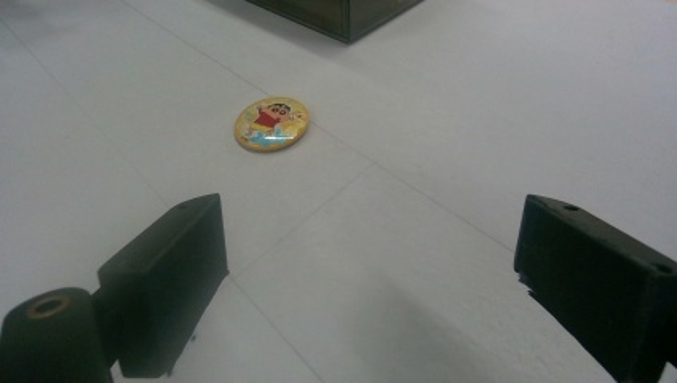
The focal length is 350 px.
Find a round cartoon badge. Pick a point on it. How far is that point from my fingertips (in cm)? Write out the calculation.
Where the fingertips would meet: pixel (365, 211), depth ~ 11.2 cm
Round cartoon badge: pixel (272, 123), depth ~ 20.0 cm
Ahead = object depth - fingertip depth = 20.0 - 11.2 = 8.8 cm
Right of the fingertips ~ -4.7 cm
Down from the fingertips ~ -4.5 cm
Total distance = sqrt(ahead**2 + right**2 + down**2) = sqrt(8.8**2 + (-4.7)**2 + (-4.5)**2) = 10.9 cm
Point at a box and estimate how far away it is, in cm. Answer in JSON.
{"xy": [344, 19], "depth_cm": 24.9}
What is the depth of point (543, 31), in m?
0.265
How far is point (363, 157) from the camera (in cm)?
19.0
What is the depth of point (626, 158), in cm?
18.3
